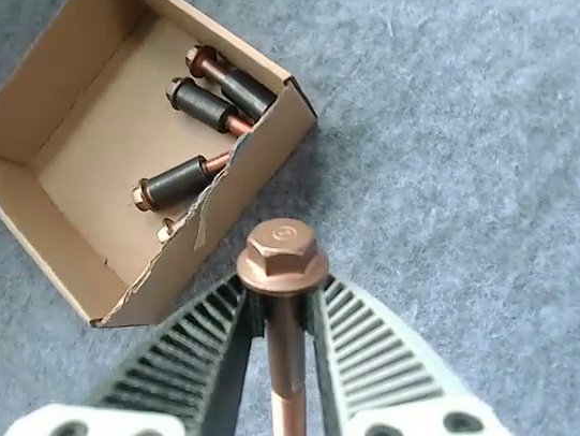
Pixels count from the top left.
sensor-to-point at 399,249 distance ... 240 mm
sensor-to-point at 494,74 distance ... 242 mm
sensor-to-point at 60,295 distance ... 299 mm
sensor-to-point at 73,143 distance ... 317 mm
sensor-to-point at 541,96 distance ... 233 mm
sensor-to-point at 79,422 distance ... 76 mm
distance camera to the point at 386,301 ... 237 mm
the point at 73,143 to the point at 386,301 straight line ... 224 mm
